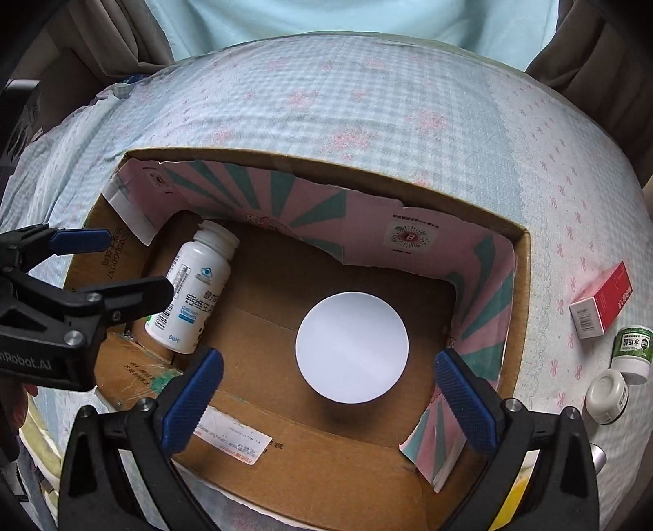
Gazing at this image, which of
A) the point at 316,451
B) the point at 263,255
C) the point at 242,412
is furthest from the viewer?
the point at 263,255

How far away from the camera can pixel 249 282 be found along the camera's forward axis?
0.21m

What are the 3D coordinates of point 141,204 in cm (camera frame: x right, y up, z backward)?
(-18.3, 7.4, -18.9)

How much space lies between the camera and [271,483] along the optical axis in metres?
0.09

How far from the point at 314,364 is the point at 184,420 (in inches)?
3.45

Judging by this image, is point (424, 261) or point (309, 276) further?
point (309, 276)

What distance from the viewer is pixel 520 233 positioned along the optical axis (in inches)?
3.83

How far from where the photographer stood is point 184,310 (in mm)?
165

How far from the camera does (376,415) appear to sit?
0.17 m

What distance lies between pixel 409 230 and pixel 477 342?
0.07 meters

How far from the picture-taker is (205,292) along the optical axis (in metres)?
0.18

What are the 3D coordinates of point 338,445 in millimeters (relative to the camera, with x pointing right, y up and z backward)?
(8, -113, -143)

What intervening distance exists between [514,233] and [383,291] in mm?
109

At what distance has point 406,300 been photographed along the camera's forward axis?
0.607 feet

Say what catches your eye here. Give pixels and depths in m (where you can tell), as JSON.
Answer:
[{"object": "bottle", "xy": [191, 297], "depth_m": 0.168}, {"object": "green jar", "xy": [632, 347]}]

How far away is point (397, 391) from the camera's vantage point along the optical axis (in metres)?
0.17

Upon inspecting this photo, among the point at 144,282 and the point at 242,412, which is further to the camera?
the point at 242,412

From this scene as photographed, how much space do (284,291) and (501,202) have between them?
0.23 meters
